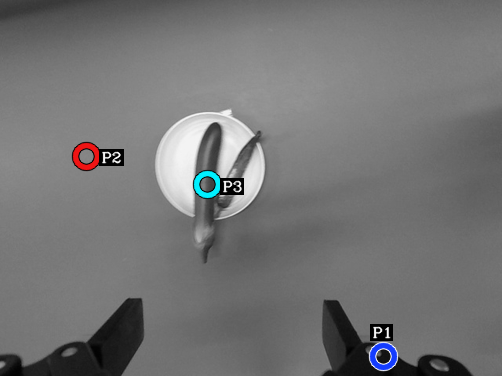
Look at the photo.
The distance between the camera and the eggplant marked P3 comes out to 54.2 cm.
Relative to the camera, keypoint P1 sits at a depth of 10.1 cm.
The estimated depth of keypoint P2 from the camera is 58.4 cm.
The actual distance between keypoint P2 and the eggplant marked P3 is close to 25.2 cm.
